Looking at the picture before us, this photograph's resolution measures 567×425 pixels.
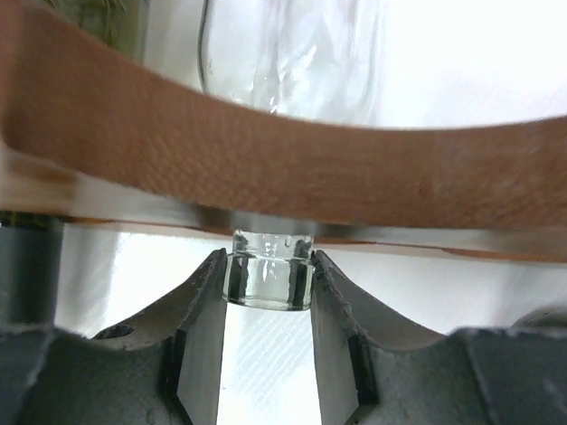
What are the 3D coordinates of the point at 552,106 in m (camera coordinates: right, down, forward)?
(0.141, -0.056, 0.207)

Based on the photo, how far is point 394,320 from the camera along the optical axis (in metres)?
0.081

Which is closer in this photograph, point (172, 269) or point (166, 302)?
point (166, 302)

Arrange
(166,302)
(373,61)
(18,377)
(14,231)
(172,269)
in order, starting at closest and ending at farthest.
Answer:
(18,377) < (166,302) < (14,231) < (172,269) < (373,61)

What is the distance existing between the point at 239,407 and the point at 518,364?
0.550ft

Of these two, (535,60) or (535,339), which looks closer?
(535,339)

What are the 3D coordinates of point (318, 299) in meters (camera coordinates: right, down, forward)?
(0.008, 0.021, 0.094)

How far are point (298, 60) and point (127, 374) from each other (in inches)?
7.10

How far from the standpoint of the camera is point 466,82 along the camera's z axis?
20.4 centimetres

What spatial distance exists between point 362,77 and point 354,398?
6.73 inches

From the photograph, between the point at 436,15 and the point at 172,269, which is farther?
the point at 436,15

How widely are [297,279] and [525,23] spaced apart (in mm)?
194

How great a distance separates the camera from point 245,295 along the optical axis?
124mm

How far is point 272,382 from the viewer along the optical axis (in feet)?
0.588

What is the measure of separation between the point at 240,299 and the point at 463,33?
0.182 meters

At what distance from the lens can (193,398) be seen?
0.060m

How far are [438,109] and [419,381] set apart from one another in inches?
7.43

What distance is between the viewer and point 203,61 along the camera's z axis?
189 mm

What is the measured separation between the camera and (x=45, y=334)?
3.4 cm

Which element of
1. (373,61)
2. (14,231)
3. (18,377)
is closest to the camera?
(18,377)

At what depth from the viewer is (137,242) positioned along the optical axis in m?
0.178

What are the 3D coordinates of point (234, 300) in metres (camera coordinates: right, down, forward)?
(-0.016, 0.028, 0.125)

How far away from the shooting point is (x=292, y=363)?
18.1 centimetres
